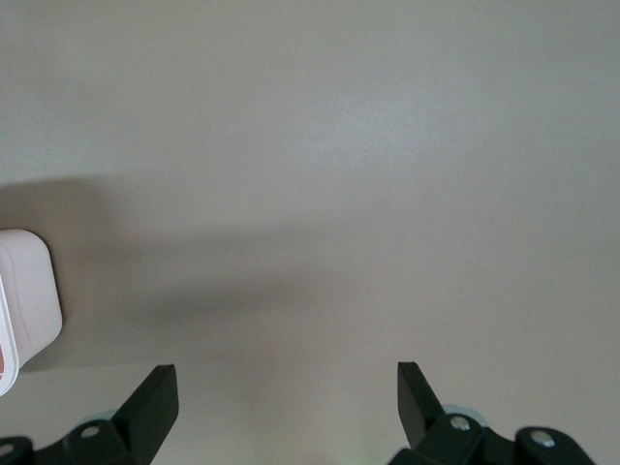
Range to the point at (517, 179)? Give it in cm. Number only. 57.4
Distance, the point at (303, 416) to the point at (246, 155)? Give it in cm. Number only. 44.8
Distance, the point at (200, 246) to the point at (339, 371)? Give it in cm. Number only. 31.0
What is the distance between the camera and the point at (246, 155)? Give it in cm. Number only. 57.4
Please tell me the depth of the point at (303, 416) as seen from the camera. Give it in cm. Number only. 64.3
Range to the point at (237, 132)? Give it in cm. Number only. 56.9
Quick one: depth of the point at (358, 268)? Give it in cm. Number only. 60.0
